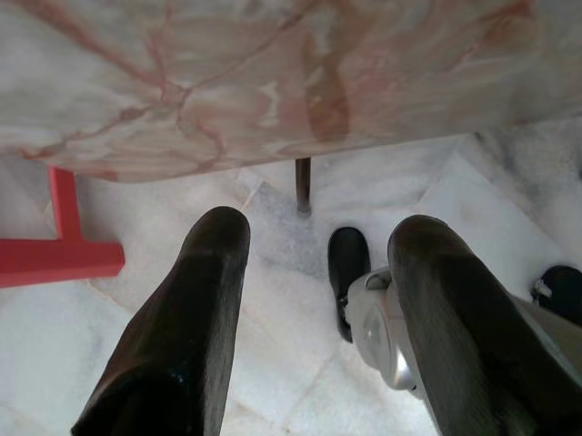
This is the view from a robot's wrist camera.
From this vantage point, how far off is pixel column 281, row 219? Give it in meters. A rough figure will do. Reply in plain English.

The camera is separated from pixel column 281, row 219 by 0.66 m.

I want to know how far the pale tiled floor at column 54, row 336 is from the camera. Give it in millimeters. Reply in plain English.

Measured from the camera, the pale tiled floor at column 54, row 336 is 704 mm away.

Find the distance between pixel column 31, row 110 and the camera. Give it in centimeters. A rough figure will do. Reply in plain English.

In this image, the depth of pixel column 31, row 110 is roughly 19 cm.

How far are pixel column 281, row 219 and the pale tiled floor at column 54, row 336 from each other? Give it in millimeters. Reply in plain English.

The 3D distance between pixel column 281, row 219 and the pale tiled floor at column 54, row 336 comes to 496 mm.

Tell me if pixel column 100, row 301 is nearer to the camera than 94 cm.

Yes

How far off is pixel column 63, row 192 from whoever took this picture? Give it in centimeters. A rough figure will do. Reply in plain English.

The depth of pixel column 63, row 192 is 57 cm.

